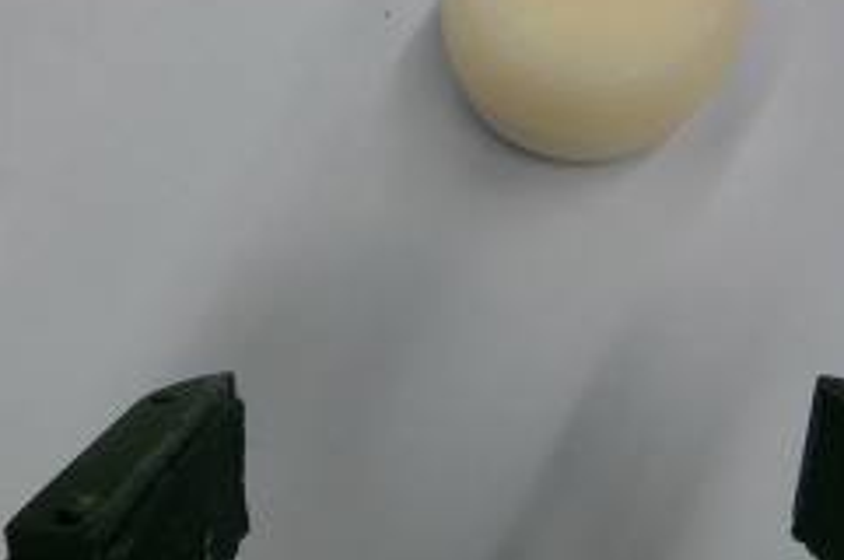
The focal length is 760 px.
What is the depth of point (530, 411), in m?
0.180
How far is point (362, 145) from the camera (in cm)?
19.8
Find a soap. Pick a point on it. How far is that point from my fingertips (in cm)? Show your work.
Where the fingertips would meet: at (520, 421), depth ≈ 11.4 cm
Soap: at (590, 43), depth ≈ 15.9 cm
Ahead = object depth - fingertip depth = 15.9 - 11.4 = 4.5 cm
Right of the fingertips ≈ 1.9 cm
Down from the fingertips ≈ -7.6 cm
Total distance = √(ahead² + right² + down²) = √(4.5² + 1.9² + (-7.6)²) = 9.0 cm
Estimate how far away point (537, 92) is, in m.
0.166
